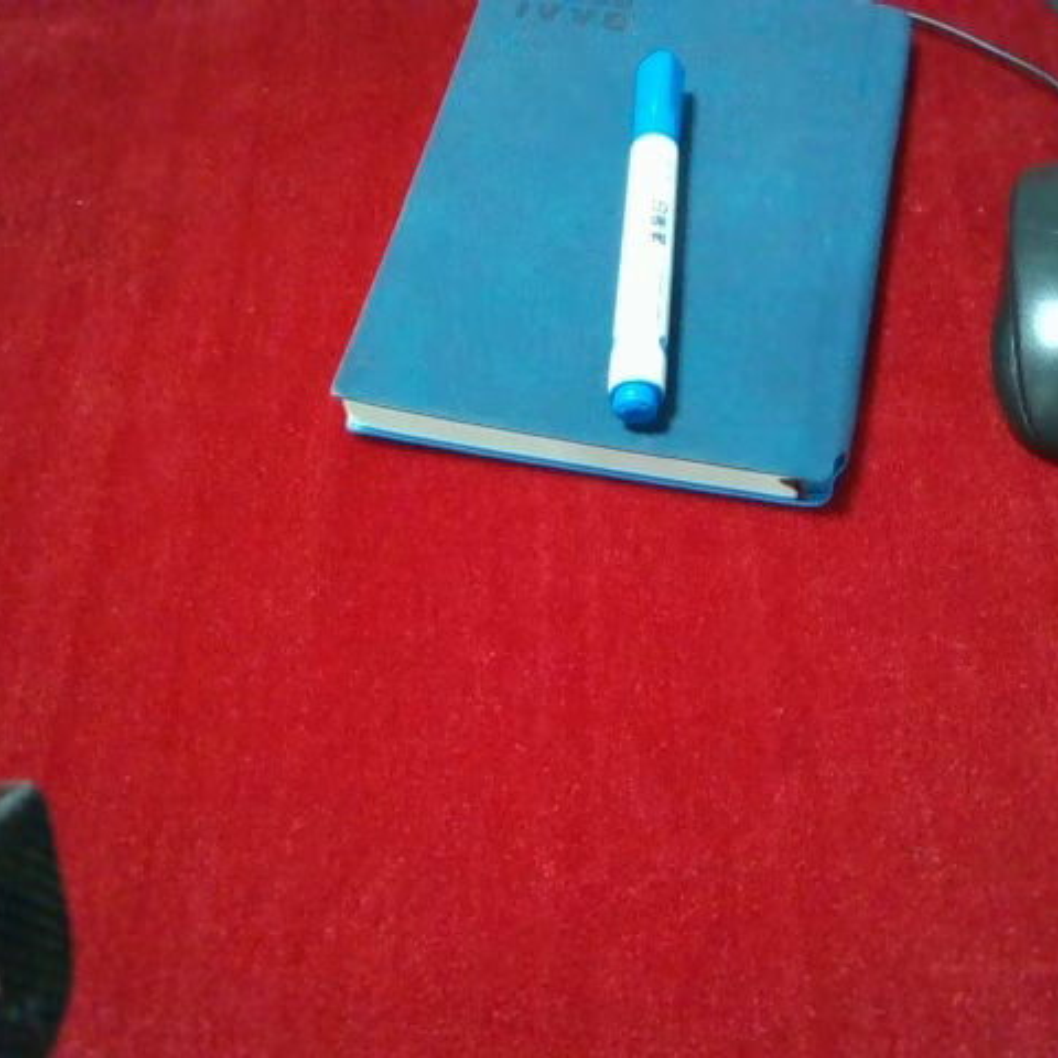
The scene depth at the notebook at pixel (479, 342) is 41 cm.
